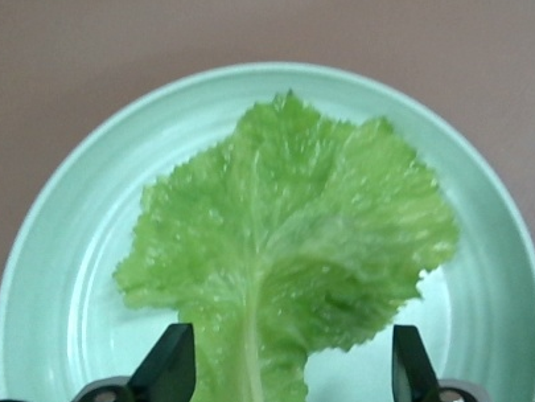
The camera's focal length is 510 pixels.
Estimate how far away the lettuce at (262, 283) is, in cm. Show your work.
Real size: about 10.4 cm
Endpoints: (142, 190), (348, 350)
Size in the image = sqrt((348 - 142)^2 + (350 - 190)^2) = 261 px
Distance = focal length * real size / size in the image = 510 * 10.4 / 261 = 20.3 cm
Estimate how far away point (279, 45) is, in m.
0.264
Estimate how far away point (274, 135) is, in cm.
21.8
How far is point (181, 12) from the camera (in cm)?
26.7
